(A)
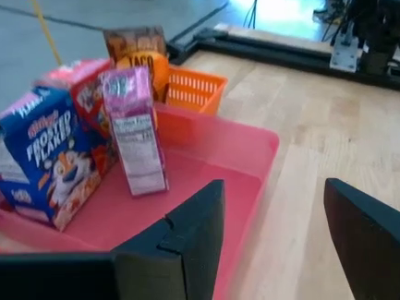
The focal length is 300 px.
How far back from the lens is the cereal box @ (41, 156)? 10in.
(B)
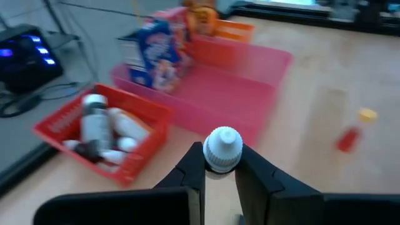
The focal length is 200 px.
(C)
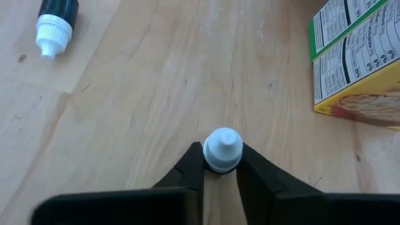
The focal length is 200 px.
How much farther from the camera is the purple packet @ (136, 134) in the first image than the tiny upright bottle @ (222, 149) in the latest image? 7in.
